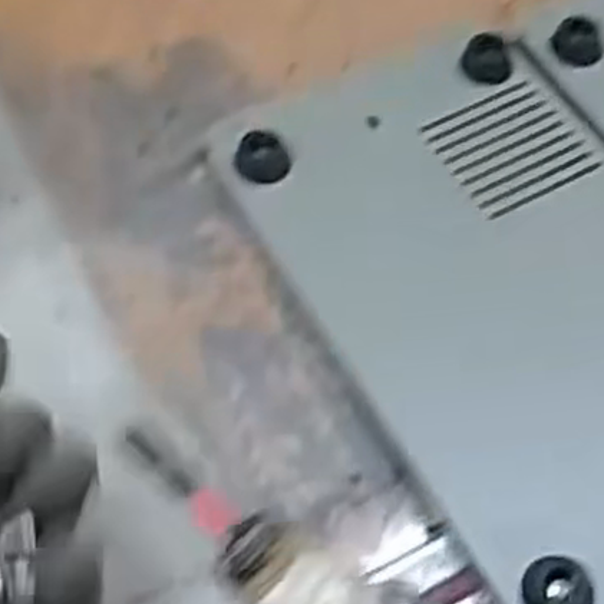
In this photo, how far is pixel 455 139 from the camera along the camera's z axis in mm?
478

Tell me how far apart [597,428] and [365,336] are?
98 mm

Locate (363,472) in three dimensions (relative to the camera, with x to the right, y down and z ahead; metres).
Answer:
(0.024, 0.066, 0.419)

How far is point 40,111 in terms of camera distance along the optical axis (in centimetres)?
51.0

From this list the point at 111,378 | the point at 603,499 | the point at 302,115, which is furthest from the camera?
the point at 302,115

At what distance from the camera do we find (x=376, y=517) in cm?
41.1

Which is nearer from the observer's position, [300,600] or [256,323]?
[300,600]

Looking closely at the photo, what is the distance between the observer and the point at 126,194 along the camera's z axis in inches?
19.14

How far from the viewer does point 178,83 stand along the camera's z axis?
0.519m

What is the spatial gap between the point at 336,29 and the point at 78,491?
30.0 centimetres

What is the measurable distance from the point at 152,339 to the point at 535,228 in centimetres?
16.7

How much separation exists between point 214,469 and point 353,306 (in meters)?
0.088

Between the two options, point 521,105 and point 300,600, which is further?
point 521,105

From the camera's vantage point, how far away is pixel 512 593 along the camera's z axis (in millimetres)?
378

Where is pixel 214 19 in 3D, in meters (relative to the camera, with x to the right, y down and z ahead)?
(-0.044, -0.143, 0.541)

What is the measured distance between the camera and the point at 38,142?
500 millimetres

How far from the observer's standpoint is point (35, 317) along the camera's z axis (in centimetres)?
45.8

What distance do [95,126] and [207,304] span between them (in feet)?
0.366

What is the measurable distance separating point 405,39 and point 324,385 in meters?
0.192

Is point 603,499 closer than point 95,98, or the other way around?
point 603,499

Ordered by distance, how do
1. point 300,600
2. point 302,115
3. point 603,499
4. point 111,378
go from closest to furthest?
1. point 300,600
2. point 603,499
3. point 111,378
4. point 302,115

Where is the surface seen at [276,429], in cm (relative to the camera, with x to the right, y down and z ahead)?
(-1.0, 5.1, 43.1)

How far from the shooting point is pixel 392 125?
48.4cm
